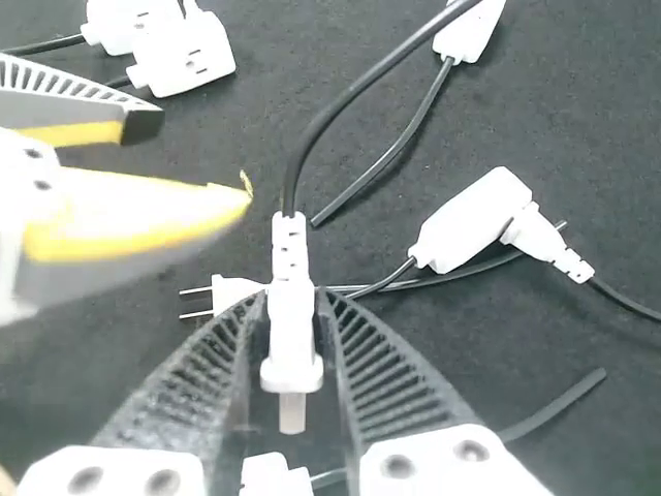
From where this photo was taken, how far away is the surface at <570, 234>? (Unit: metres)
0.222
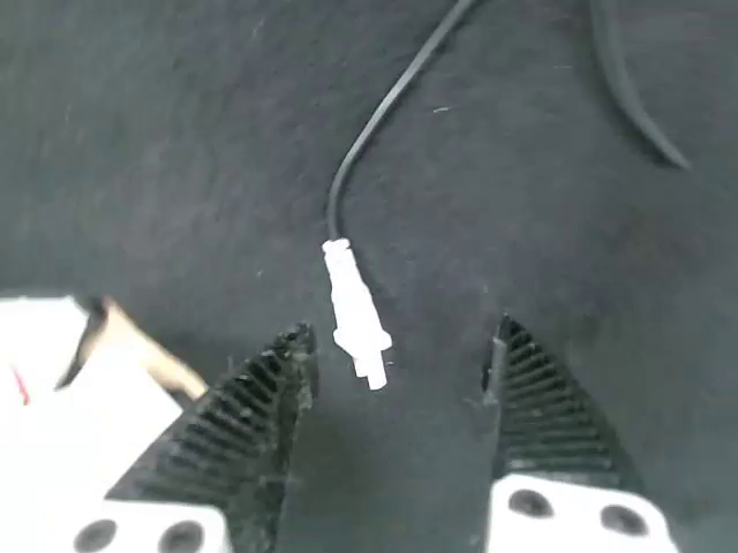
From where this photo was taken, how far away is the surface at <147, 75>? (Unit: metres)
0.151
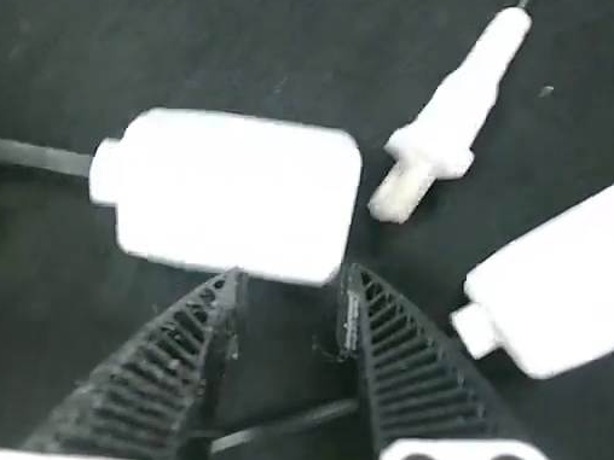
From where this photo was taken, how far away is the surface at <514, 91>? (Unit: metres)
0.133
